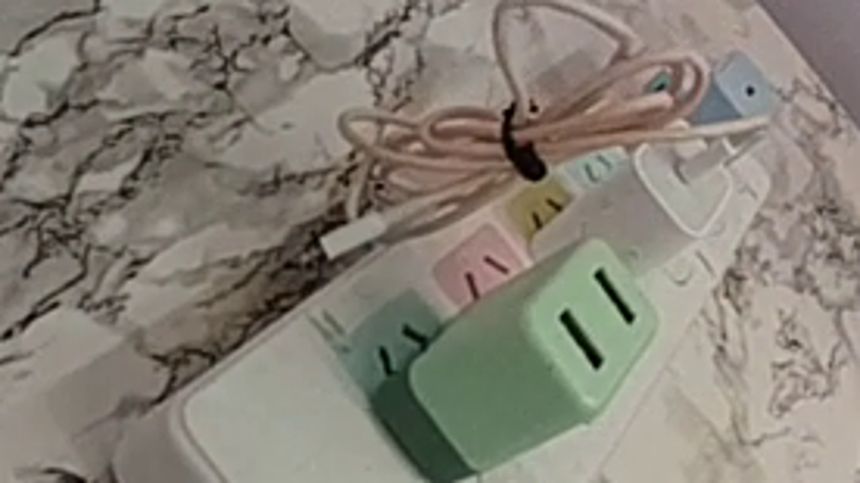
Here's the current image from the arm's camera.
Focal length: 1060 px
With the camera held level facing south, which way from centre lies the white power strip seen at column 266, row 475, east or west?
East
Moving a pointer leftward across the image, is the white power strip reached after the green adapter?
Yes
